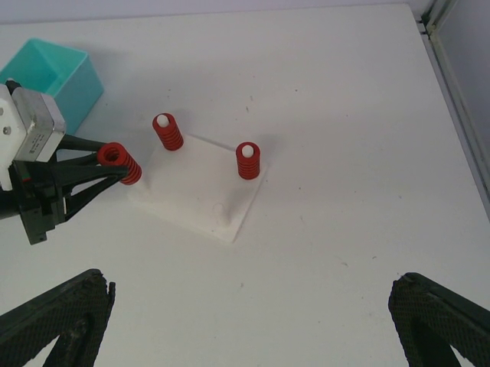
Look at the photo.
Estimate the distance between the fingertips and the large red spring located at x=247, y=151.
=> 282 millimeters
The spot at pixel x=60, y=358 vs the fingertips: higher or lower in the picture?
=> lower
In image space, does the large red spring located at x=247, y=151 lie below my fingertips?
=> no
